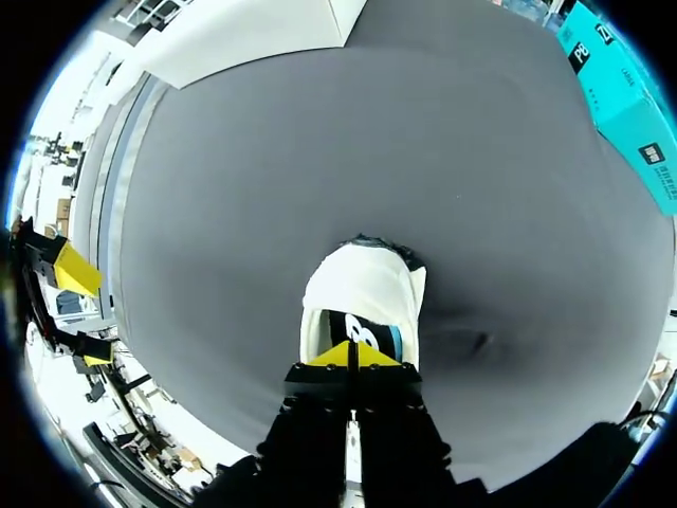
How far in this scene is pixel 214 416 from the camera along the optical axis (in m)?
0.271

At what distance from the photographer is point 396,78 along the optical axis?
184 millimetres

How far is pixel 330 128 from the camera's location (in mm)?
201

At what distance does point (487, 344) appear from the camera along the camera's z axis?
7.43 inches

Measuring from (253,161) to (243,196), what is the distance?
0.139 ft

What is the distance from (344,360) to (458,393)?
0.194 meters

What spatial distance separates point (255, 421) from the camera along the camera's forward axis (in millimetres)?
249

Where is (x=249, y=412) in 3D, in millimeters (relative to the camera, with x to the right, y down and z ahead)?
(-159, 228, 249)

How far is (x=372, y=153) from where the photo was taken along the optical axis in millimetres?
196

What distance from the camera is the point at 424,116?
0.603 feet

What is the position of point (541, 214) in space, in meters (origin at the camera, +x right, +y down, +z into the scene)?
(0.196, -0.049, 0.169)

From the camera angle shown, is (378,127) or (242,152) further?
(242,152)

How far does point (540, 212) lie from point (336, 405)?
248mm

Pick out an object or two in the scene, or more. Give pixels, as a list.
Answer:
- blue insole [364,330]
- shoe [364,290]

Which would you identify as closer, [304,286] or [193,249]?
[304,286]

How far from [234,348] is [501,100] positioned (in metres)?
0.451

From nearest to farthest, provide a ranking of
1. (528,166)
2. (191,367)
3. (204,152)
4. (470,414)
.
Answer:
(528,166) → (470,414) → (204,152) → (191,367)

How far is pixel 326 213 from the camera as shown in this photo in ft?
0.682
